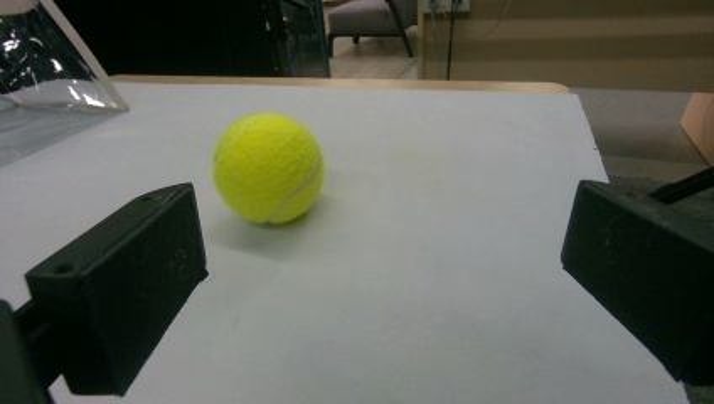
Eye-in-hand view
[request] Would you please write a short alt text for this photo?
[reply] A tennis ball rests on a table between the two jaws of a gripper.
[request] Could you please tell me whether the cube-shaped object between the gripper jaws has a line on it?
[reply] It's round, not a cube, and has a pale line.
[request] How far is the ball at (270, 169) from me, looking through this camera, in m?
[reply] Around 0.192 m.
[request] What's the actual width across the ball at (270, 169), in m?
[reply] Around 0.061 m.
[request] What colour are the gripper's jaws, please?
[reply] Black or very dark.
